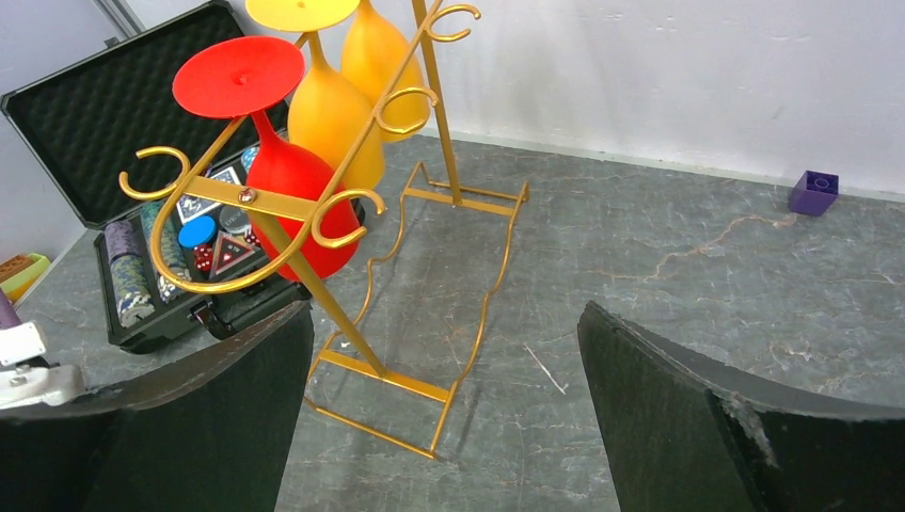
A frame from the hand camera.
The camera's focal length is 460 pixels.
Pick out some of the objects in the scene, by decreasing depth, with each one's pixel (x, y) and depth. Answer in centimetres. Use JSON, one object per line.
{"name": "black poker case", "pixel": [85, 123], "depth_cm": 64.3}
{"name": "poker chip", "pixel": [202, 229], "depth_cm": 60.0}
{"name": "red dice", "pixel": [203, 254], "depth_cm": 57.7}
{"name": "purple square box", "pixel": [814, 192], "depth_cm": 51.4}
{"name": "yellow goblet", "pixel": [374, 48], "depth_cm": 40.1}
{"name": "yellow goblet", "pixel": [328, 113], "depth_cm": 36.3}
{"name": "red goblet", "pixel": [238, 77], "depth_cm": 26.7}
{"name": "gold metal glass rack", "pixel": [313, 214], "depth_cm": 21.5}

